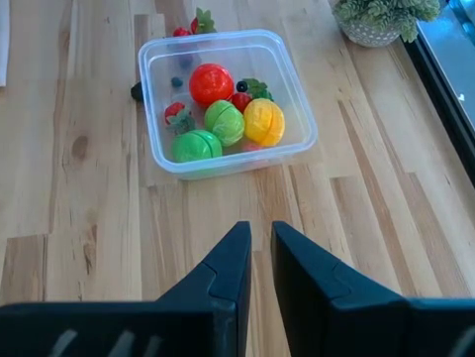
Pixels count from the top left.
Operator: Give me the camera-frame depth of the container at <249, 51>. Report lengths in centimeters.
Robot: 40.7cm.
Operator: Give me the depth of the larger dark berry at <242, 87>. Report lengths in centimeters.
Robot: 40.1cm.
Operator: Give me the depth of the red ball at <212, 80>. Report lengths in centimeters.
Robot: 38.3cm.
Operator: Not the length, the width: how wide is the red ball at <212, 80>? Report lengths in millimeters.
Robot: 52mm.
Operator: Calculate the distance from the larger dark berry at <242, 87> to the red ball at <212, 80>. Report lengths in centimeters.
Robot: 4.2cm.
